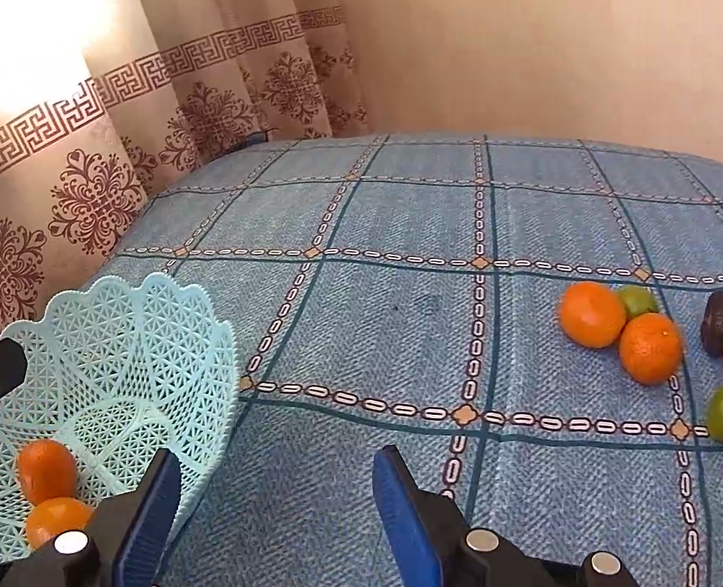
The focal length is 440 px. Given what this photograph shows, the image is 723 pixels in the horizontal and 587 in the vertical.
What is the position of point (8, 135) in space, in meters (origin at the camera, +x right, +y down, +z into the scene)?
(-0.372, -0.192, 0.345)

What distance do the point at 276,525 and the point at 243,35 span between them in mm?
785

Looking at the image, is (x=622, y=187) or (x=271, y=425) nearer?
(x=271, y=425)

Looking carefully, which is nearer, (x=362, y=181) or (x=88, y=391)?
(x=88, y=391)

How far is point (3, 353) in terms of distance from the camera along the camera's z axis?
0.117 metres

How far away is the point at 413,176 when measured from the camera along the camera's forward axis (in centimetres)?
42.6

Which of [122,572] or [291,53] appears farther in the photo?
[291,53]

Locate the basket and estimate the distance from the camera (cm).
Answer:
(139,338), 25.4 cm

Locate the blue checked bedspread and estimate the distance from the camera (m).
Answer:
(424, 338), 0.262 m

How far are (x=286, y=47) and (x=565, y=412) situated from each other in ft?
2.499

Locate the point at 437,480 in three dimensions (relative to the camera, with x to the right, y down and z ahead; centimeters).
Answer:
(3.8, 8.5, 18.8)

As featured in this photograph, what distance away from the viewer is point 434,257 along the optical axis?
0.322 meters

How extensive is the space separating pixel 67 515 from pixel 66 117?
0.412m

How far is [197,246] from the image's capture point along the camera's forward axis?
0.378 meters

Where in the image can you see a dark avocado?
[721, 320]

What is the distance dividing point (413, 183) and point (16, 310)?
45.4cm

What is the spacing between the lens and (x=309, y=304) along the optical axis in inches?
11.58

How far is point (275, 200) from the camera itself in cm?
41.9

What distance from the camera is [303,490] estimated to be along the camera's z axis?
0.626 feet

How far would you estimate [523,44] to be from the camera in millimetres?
909
